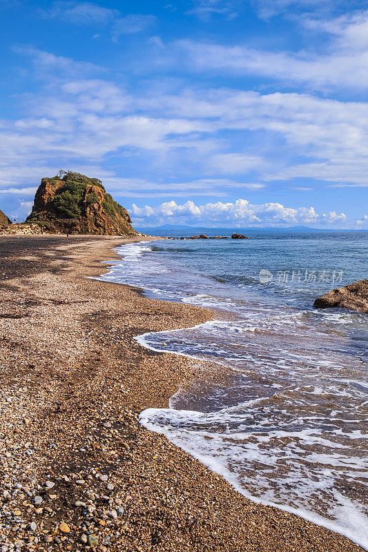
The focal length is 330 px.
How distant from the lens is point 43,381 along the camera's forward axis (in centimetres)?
579

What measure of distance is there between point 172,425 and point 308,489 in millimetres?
1989

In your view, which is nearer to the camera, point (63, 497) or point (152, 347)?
point (63, 497)

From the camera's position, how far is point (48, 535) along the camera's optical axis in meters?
2.90

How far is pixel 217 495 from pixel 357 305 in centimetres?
1250

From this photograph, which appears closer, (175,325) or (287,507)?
(287,507)

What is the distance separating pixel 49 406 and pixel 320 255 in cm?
4522

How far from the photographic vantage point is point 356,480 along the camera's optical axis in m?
4.10

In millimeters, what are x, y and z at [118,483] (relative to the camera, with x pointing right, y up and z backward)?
(-711, -2250, -3592)

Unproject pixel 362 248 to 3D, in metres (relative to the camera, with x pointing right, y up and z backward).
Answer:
(31.70, 4.98, -58.94)

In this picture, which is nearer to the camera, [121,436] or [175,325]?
[121,436]

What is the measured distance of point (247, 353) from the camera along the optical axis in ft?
27.9

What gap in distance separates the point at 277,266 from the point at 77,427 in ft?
97.5

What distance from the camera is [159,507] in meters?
3.33

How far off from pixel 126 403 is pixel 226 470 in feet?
6.52

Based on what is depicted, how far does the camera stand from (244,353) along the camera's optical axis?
8.48m

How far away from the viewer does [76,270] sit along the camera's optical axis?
20.8 m

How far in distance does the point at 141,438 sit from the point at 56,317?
6223 mm

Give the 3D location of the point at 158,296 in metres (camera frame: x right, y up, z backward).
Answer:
(-1.18, -0.94, -15.23)

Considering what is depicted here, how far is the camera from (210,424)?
5152 mm

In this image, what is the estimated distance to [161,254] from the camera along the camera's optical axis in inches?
1768

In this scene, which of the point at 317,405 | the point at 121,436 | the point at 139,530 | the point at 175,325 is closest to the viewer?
the point at 139,530

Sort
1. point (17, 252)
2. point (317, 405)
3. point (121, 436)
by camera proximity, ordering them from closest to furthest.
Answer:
point (121, 436) < point (317, 405) < point (17, 252)
